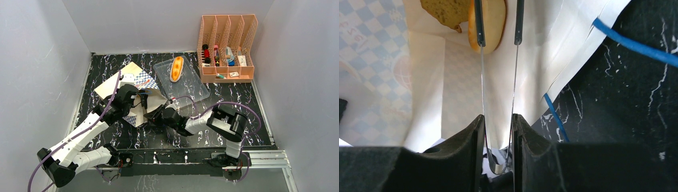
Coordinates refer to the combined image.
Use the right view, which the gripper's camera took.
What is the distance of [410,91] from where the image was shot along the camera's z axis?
22.8 centimetres

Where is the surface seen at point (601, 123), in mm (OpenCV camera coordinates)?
(73, 20, 136)

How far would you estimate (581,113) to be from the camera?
0.507 ft

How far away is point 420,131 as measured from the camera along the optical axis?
20.3 cm

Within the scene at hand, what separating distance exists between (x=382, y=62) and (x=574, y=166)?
0.750ft

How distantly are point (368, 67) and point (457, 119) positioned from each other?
0.354 feet

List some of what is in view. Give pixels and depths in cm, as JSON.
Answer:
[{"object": "brown roll", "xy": [445, 9], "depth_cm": 29.8}]

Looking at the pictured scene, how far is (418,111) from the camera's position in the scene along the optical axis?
0.721 ft

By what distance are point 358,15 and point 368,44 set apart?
0.027 metres

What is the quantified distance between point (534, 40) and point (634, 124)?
4.68 inches

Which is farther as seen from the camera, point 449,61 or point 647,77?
point 449,61

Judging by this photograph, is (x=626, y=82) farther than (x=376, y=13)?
No

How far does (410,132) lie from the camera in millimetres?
216

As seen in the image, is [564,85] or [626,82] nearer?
[626,82]

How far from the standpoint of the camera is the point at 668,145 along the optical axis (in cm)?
9.6

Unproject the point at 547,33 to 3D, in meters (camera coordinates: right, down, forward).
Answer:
(0.037, -0.060, 0.162)

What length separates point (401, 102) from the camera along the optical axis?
217 mm

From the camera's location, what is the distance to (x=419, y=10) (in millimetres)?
277
